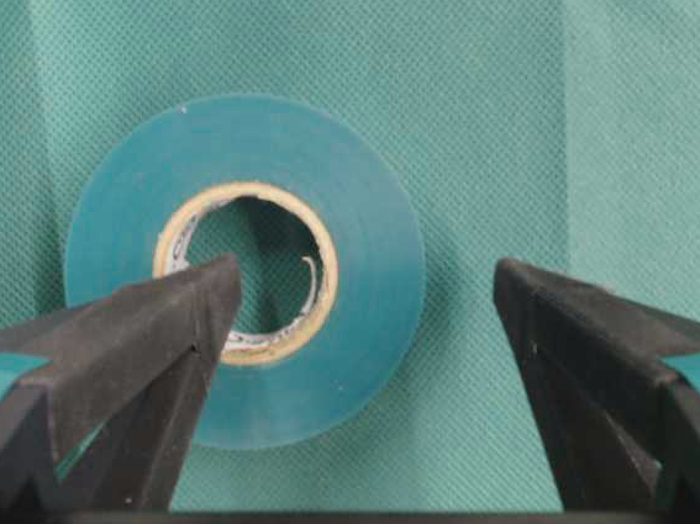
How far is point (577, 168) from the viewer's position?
0.168 m

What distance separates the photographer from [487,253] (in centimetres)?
16.9

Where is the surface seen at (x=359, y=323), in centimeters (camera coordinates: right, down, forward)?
(0.2, 1.2, 15.1)

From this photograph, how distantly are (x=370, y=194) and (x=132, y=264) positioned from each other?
0.151 ft

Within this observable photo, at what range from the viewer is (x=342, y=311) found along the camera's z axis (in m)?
0.150

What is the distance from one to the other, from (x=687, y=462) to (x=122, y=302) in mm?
87

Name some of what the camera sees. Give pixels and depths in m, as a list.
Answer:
- teal tape (245,271): 0.166 m

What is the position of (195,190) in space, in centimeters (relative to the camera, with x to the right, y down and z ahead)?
(-2.8, -1.3, 14.3)

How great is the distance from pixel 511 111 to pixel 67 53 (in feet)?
0.308

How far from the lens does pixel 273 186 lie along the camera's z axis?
0.144 m

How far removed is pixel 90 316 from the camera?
0.119m

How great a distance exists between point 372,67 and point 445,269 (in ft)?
0.150

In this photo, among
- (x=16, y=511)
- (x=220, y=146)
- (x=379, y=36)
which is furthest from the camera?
(x=379, y=36)

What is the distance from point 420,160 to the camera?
16.7 centimetres

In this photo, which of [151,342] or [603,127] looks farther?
[603,127]

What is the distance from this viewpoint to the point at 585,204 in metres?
0.169

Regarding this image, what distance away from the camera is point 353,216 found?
0.147 m

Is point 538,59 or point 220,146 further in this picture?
point 538,59
